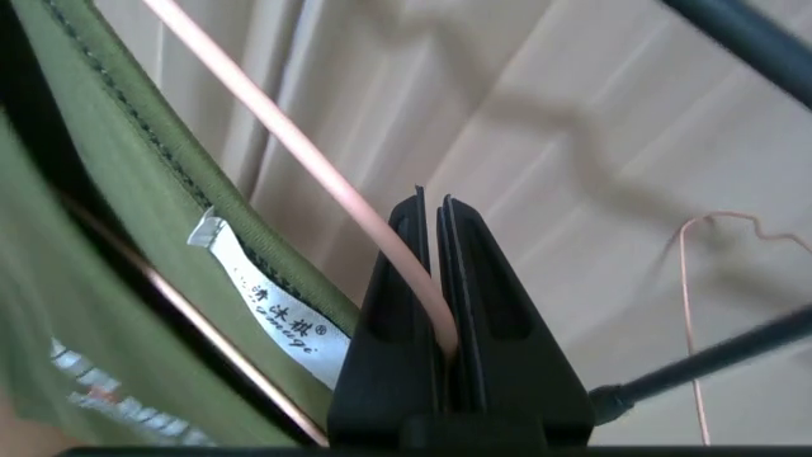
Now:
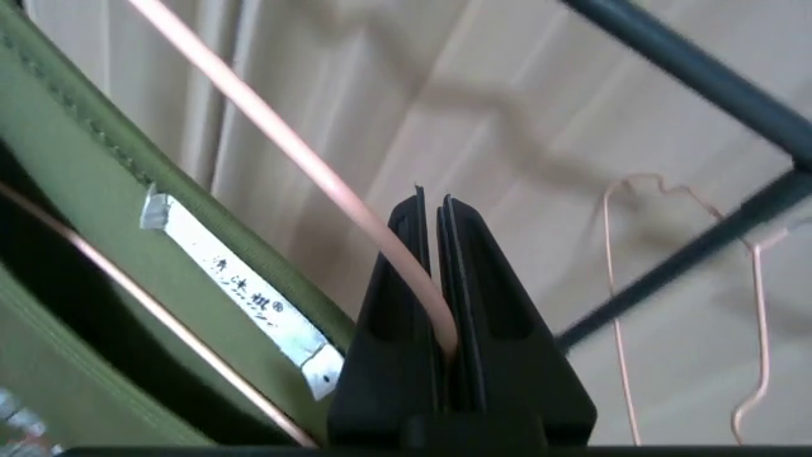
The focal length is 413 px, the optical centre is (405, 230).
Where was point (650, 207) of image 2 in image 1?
[733, 247]
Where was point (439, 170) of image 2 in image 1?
[496, 189]
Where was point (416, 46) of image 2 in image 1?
[486, 55]
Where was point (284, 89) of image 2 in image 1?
[339, 92]
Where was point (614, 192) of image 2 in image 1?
[693, 228]
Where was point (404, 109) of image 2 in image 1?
[464, 122]
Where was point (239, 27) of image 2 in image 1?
[297, 25]
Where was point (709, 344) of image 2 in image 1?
[784, 402]
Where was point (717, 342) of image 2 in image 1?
[794, 400]
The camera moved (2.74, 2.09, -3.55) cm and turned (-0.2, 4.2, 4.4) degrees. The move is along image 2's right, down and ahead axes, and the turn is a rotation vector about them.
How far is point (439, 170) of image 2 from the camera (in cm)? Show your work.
Same point in image 1: (496, 189)
Lens distortion: small
Without the rotation = (496, 189) rotated by (0.2, -4.2, -4.4) degrees = (461, 182)
Disparity in x = 461 − 439 = 22 px
Pixels from centre = 461 − 405 = 56 px
Depth = (focal length × move right − pixels from centre × move ahead) ÷ disparity = (413 × 2.74 − 56 × (-3.55)) ÷ 22 = (1131.62 − (-198.8)) ÷ 22 = 1330.42 ÷ 22 = 60.5 cm
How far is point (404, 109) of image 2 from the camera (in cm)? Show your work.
Same point in image 1: (464, 122)
Lens distortion: small
Without the rotation = (464, 122) rotated by (0.2, -4.2, -4.4) degrees = (425, 118)
Disparity in x = 425 − 404 = 21 px
Pixels from centre = 425 − 405 = 20 px
Depth = (focal length × move right − pixels from centre × move ahead) ÷ disparity = (413 × 2.74 − 20 × (-3.55)) ÷ 21 = (1131.62 − (-71)) ÷ 21 = 1202.62 ÷ 21 = 57.3 cm
